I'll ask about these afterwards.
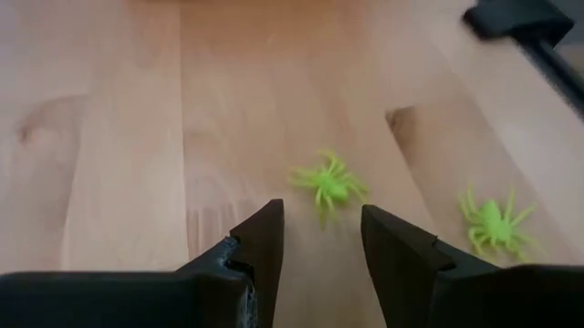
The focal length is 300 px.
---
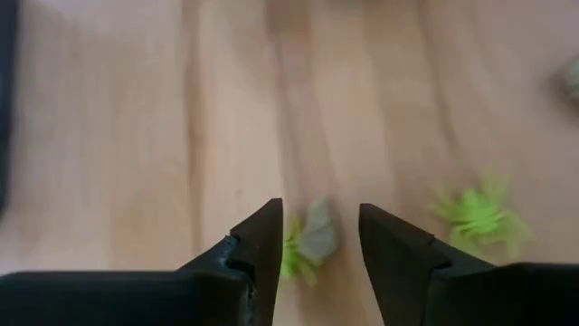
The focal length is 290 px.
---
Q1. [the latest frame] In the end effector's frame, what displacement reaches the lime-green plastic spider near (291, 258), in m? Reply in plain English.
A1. The arm brings its fingertips to the lime-green plastic spider near (291, 258) by translating the gripper 0.010m left, 0.017m down and 0.002m back.

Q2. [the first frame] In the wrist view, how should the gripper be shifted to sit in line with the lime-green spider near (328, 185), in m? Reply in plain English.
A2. The horizontal and vertical correction to target the lime-green spider near (328, 185) is 0.003m right and 0.010m up.

